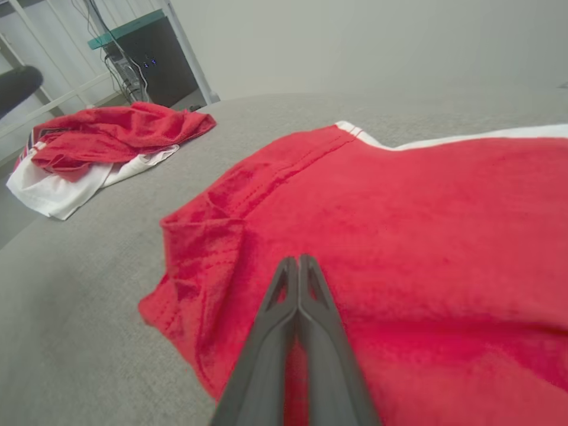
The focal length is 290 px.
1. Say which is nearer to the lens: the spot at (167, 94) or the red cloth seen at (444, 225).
the red cloth seen at (444, 225)
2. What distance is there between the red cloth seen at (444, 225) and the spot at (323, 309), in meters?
0.053m
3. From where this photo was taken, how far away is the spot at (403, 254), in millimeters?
93mm
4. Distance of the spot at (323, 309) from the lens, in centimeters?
7.6cm
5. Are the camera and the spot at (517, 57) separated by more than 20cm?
yes
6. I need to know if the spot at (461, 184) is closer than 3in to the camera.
no
